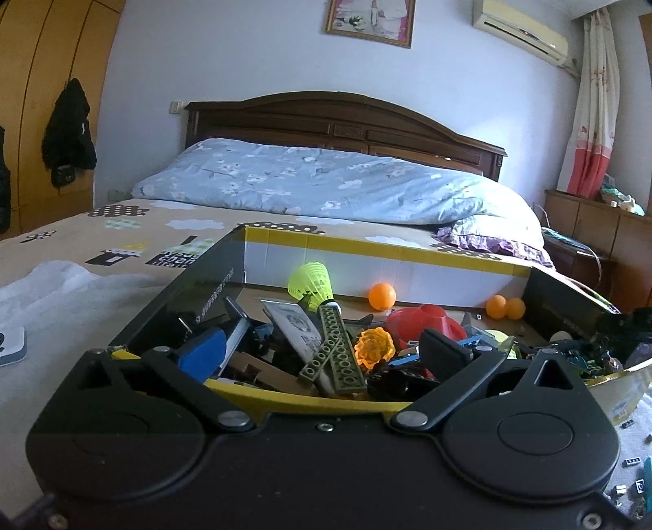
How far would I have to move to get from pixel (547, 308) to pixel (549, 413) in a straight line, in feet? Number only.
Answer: 1.5
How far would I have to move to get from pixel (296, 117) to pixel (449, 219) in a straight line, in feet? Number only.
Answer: 3.8
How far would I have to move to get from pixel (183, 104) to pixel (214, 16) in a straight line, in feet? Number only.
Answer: 2.3
